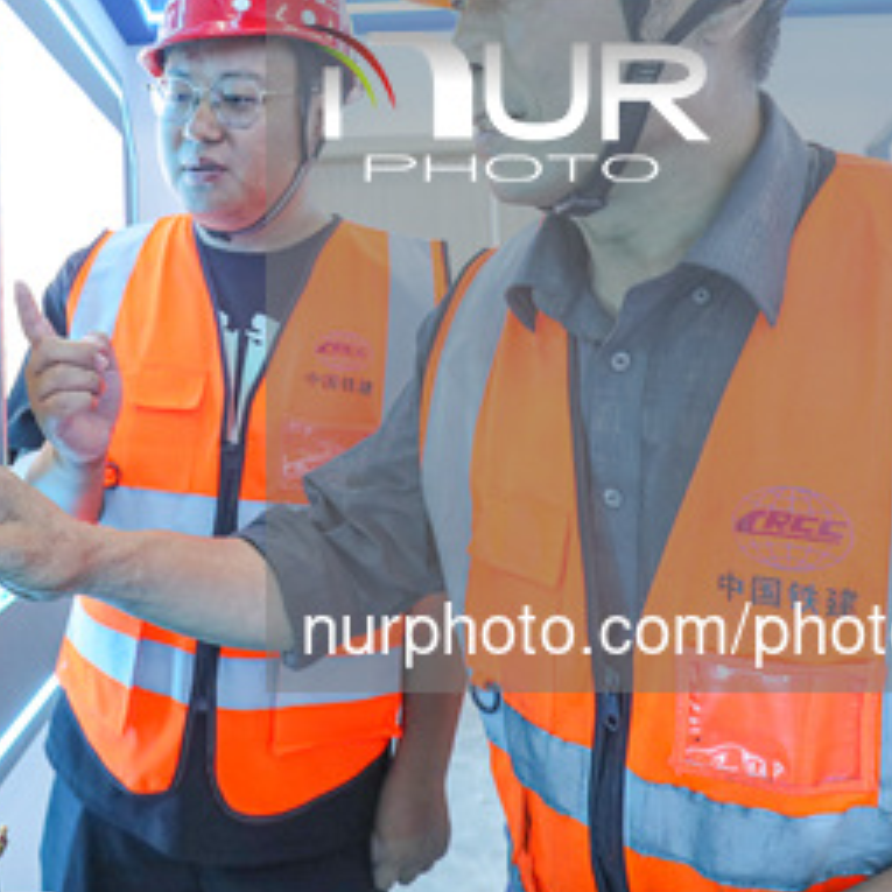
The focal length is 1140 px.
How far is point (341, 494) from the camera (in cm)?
95.3
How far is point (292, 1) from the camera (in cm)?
127.0
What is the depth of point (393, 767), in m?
1.168
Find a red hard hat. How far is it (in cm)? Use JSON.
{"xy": [260, 5], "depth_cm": 125.4}
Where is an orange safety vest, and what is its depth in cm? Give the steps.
Position in the image: (194, 484)
Edges: (229, 806), (341, 225)
Apparent size = sqrt((341 - 229)**2 + (806 - 225)**2) = 592 px
Physical size ~ 61.0 cm
Depth = focal length * physical size / apparent size = 1140 * 61.0 / 592 = 117.5 cm
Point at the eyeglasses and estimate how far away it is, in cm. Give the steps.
Position in the image: (218, 92)
Edges: (155, 99), (281, 92)
Apparent size = sqrt((281 - 155)**2 + (99 - 92)**2) = 126 px
Physical size ~ 13.9 cm
Depth = focal length * physical size / apparent size = 1140 * 13.9 / 126 = 125.8 cm
